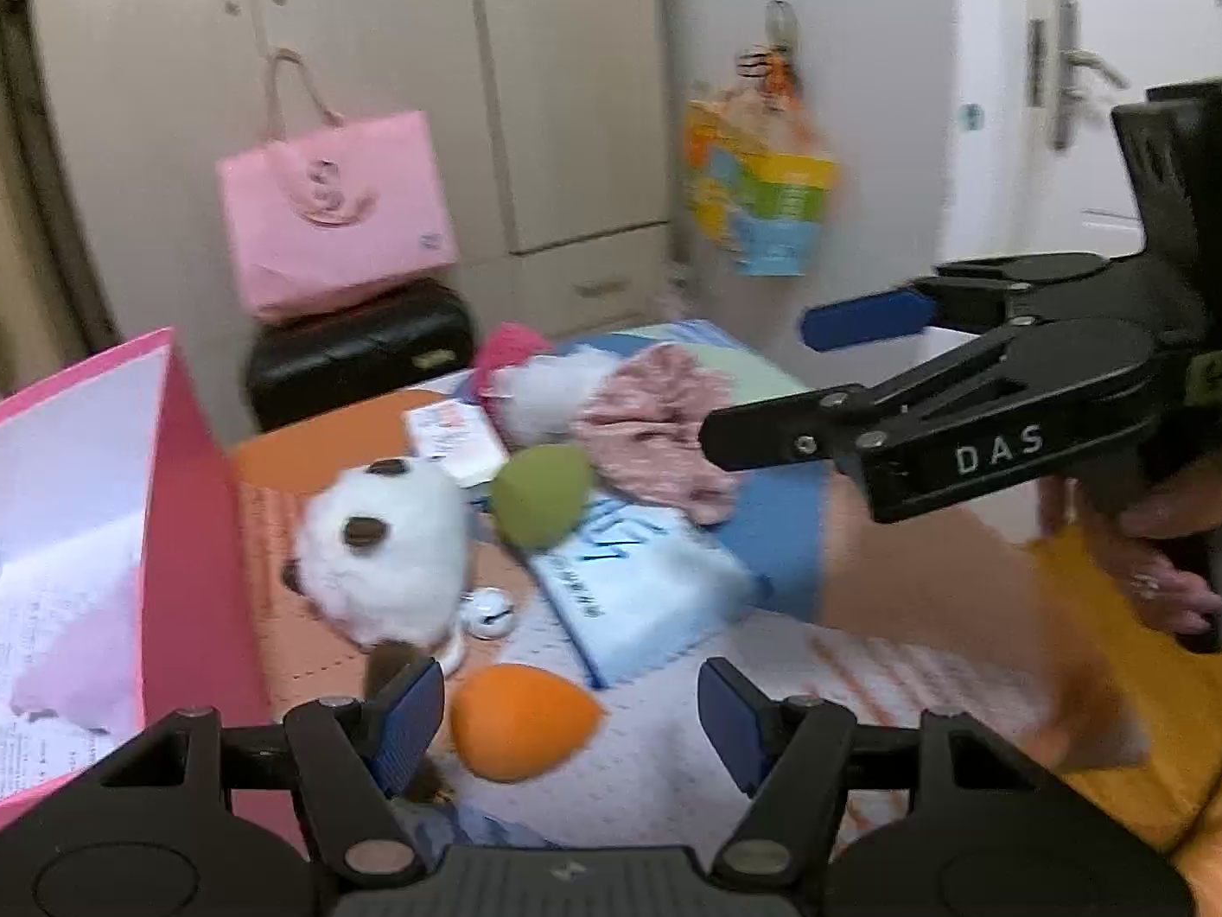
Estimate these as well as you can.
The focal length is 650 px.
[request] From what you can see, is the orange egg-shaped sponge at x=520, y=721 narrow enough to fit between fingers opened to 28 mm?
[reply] No.
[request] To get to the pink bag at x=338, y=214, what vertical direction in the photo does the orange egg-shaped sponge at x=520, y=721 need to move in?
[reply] Up.
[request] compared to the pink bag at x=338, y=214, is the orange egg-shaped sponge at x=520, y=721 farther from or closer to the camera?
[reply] Closer.
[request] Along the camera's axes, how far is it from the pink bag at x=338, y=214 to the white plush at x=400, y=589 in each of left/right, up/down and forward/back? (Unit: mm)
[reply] Right: 261 mm / down: 459 mm / back: 574 mm.
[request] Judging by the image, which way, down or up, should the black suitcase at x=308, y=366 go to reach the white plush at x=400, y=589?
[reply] Down.
